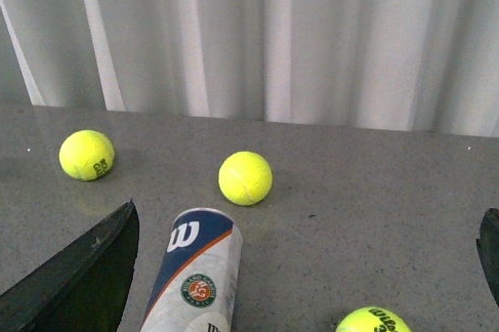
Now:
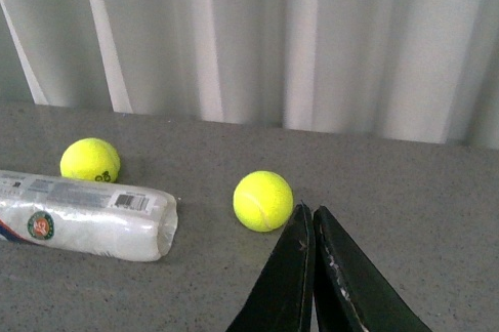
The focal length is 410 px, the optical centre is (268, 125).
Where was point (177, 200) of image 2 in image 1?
[168, 182]
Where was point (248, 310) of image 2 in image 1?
on the gripper
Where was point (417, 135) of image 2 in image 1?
[386, 124]
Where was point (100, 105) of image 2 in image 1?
[95, 104]
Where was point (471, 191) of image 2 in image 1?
[433, 169]
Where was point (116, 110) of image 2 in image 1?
[109, 108]
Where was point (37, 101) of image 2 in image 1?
[34, 102]
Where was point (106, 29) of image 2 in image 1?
[100, 32]
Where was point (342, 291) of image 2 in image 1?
on the gripper
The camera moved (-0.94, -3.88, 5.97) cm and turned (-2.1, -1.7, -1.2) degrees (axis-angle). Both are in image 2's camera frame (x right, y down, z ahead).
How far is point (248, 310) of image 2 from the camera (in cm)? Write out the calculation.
Match in image 1: it moves with the camera, so can't triangulate
Depth by eye ≈ 6.6 cm
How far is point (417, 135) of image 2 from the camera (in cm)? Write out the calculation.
Match in image 1: (386, 124)
Lens distortion: small
Corrected for the turn = (386, 124) rotated by (2.1, 1.7, 1.2) degrees = (400, 112)
Disparity in y = 112 − 135 = -23 px
Pixels from centre = 112 − 125 = -13 px
Depth = (focal length × move down − pixels from centre × move ahead) / disparity = (410 × (-3.88) − (-13) × 5.97) / (-23) = (-1590.8 − (-77.61)) / (-23) = -1513.19 / (-23) = 65.8 cm
